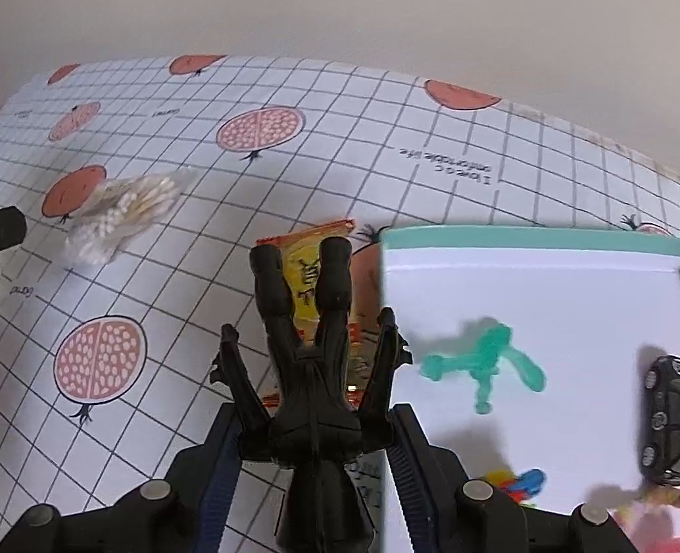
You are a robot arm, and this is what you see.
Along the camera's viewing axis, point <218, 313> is 22.3 cm out.
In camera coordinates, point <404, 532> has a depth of 15.4 cm.
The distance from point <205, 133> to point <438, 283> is 23.1 cm.
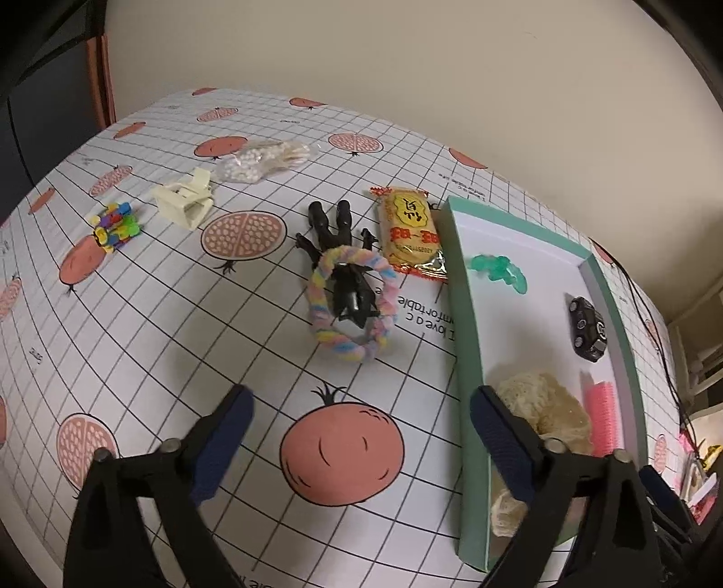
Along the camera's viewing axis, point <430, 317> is 19.8 cm out.
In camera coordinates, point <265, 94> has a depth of 39.2 cm.
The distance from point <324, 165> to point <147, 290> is 22.0 cm.
